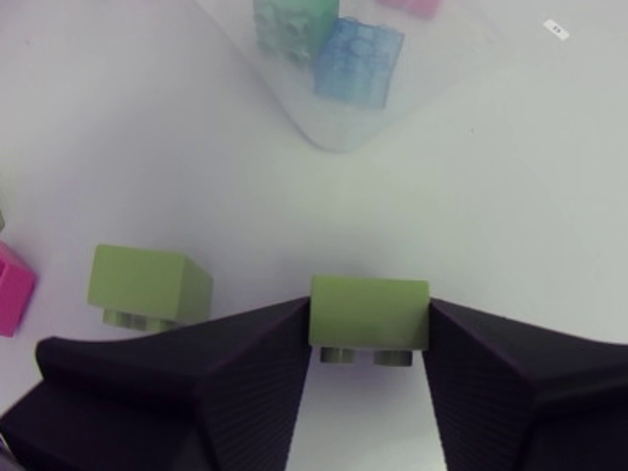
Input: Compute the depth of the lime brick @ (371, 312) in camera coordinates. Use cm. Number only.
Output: 9.3
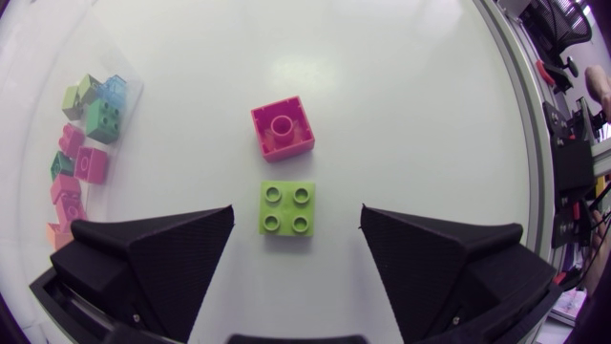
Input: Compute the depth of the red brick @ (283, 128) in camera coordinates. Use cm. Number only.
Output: 13.5
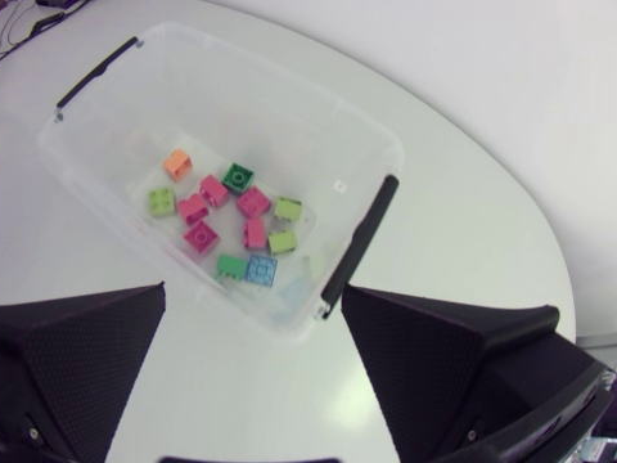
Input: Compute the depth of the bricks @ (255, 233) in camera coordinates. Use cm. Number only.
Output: 32.9
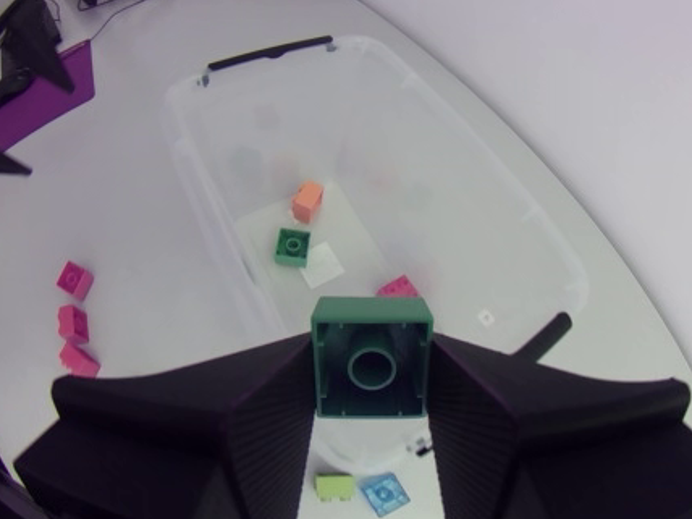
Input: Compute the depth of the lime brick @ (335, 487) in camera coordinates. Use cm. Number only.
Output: 25.6
